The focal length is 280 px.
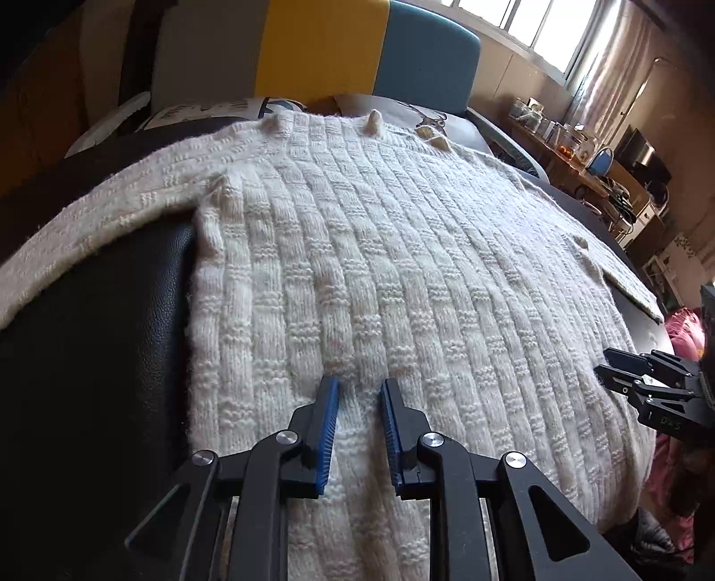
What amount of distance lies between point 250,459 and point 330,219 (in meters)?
0.154

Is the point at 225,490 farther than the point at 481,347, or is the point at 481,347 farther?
the point at 481,347

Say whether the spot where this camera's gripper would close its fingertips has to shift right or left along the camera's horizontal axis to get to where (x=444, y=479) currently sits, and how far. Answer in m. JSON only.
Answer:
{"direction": "right", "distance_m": 0.023}

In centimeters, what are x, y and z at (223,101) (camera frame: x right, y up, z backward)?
(-38.2, 61.5, -54.6)

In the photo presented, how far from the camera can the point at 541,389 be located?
143mm

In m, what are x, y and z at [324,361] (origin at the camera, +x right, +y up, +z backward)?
(-0.015, -0.022, -0.125)

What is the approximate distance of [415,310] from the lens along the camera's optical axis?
0.152 metres

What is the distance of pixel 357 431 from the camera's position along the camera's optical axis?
0.365 feet

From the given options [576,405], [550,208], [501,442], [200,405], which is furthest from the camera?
[550,208]

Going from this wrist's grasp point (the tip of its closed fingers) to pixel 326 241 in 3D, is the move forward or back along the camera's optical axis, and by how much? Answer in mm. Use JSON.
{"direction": "forward", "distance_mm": 36}

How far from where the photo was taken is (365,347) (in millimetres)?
134

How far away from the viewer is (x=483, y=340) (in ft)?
0.505

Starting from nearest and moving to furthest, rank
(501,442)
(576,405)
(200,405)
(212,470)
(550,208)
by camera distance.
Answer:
(212,470) < (200,405) < (501,442) < (576,405) < (550,208)

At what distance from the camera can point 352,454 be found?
105 millimetres

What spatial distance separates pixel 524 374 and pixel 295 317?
5.57 inches

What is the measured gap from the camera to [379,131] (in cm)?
29.5

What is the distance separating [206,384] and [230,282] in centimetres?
5.6

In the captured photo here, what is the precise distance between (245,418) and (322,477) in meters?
0.048

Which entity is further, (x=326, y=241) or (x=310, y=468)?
(x=326, y=241)

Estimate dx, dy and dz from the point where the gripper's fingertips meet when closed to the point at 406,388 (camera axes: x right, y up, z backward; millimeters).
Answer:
(25, -1, 3)

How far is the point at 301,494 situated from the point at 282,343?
0.073m

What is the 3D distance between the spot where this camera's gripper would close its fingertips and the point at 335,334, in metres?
0.027

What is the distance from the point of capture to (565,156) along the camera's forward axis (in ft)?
2.888

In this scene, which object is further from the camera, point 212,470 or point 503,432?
point 503,432

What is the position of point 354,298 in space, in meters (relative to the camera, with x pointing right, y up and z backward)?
(-0.001, 0.008, -0.146)

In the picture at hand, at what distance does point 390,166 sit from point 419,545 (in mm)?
306

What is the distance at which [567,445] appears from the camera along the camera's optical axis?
0.124 meters
